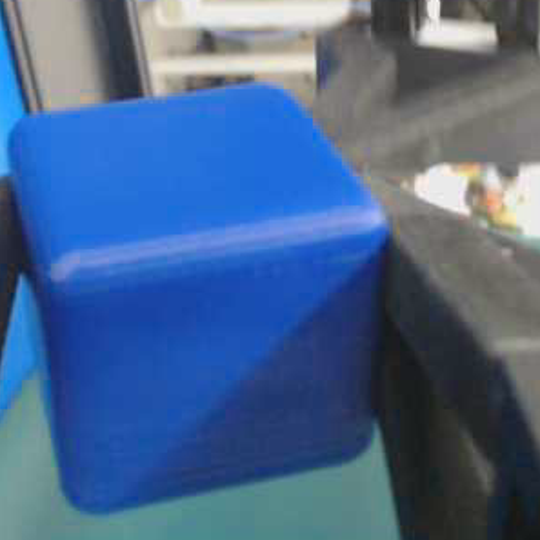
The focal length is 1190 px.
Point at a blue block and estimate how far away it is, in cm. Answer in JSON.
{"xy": [206, 239], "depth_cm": 12.9}
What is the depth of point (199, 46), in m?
2.131
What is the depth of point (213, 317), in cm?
13.2
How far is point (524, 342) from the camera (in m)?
0.097
